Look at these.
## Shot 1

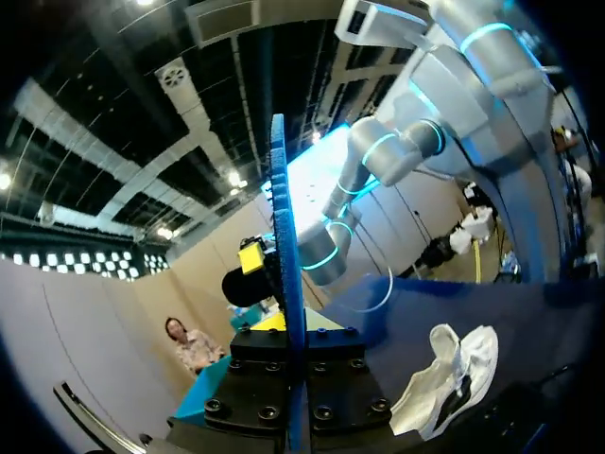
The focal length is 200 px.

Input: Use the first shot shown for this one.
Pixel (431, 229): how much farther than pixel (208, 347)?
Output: roughly 64 cm
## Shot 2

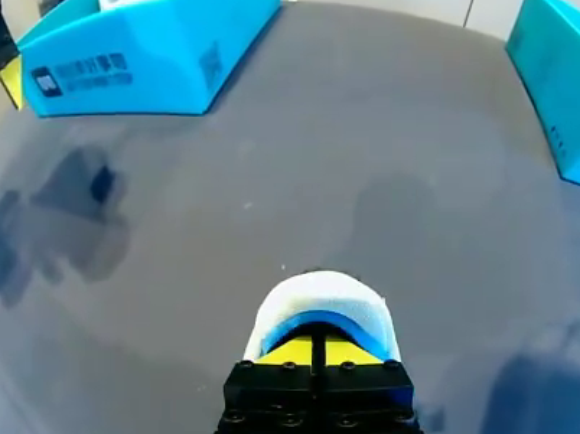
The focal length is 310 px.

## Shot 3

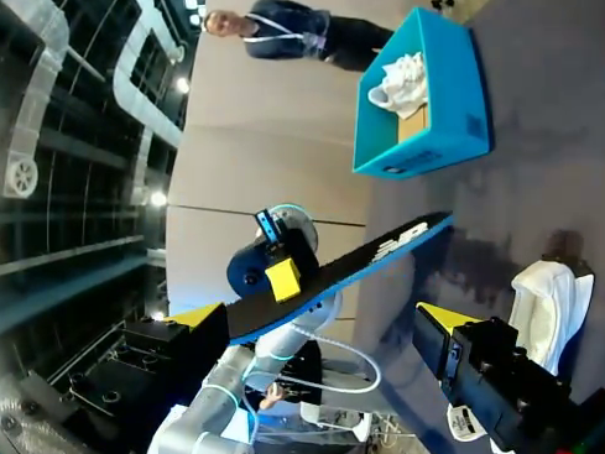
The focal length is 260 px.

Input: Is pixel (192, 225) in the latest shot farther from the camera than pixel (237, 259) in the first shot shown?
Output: nope
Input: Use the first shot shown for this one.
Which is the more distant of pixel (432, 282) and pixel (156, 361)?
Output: pixel (156, 361)
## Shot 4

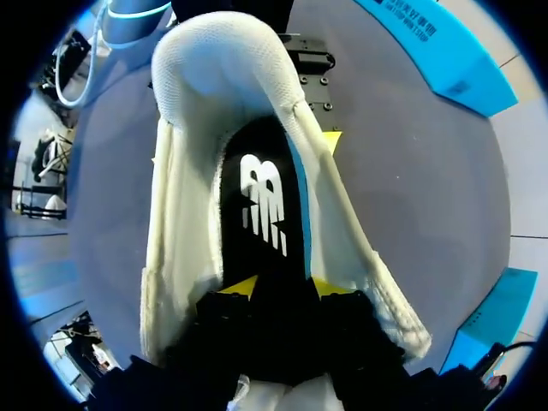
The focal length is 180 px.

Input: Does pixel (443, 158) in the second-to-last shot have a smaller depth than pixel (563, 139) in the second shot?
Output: nope
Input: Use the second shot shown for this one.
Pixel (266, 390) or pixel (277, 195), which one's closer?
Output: pixel (266, 390)
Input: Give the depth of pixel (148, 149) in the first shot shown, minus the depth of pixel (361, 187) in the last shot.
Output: 292 cm
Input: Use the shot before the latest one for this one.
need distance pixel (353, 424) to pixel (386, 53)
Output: roughly 217 cm
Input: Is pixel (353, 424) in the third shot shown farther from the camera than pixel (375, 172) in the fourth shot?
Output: yep
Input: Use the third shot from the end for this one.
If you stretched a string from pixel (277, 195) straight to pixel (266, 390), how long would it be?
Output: roughly 19 cm
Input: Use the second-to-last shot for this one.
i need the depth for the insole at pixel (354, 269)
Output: roughly 20 cm
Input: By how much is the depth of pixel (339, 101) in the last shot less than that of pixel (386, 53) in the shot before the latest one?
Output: 36 cm
